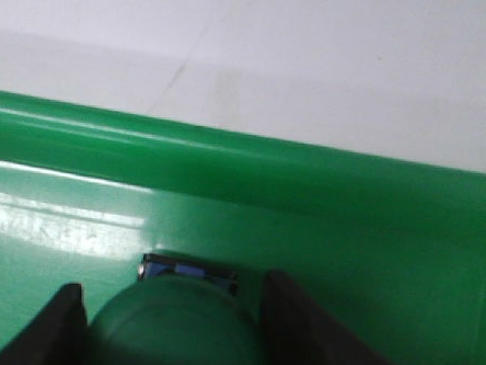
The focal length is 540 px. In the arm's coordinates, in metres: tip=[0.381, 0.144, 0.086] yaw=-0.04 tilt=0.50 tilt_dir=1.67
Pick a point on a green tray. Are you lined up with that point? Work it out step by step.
Green tray: pixel (405, 249)
Going straight down, the gripper lands at: (181, 319)
Gap right in the picture ≈ 0.071 m
Gap up in the picture ≈ 0.014 m
Picture right, in the arm's axes = (cos(yaw), sin(yaw)) = (cos(-0.04), sin(-0.04)) = (0.999, -0.040)
Picture up, in the arm's axes = (-sin(yaw), cos(yaw)) = (0.040, 0.999)
Move = gap right · picture right + gap up · picture up = 0.071 · (0.999, -0.040) + 0.014 · (0.040, 0.999) = (0.071, 0.011) m
Goal = tip + move = (0.381, 0.144) + (0.071, 0.011) = (0.452, 0.155) m
Distance to move = √(0.071² + 0.011²) = 0.072 m
Lined up (within 0.02 m)? 0.072 ≥ 0.02, so no
